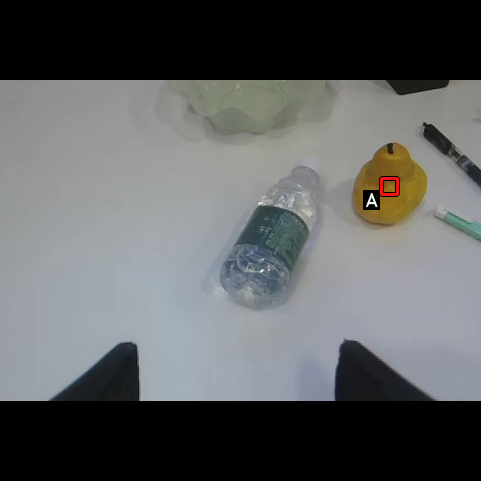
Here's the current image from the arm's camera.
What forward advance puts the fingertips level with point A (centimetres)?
approximately 28.7 centimetres
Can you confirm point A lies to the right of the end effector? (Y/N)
Y
